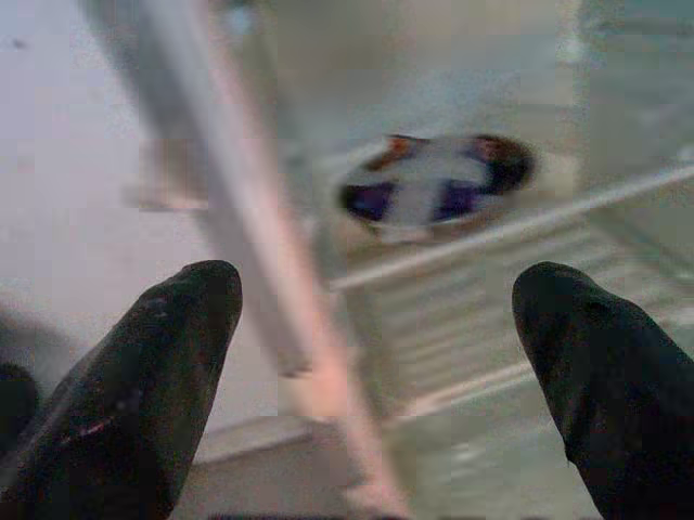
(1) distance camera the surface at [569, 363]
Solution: Depth: 7.8 centimetres.
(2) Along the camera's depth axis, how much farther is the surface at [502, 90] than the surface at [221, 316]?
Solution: 42.8 centimetres more distance.
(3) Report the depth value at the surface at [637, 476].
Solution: Looks like 6.3 centimetres.
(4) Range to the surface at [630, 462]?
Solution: The depth is 6.4 centimetres.
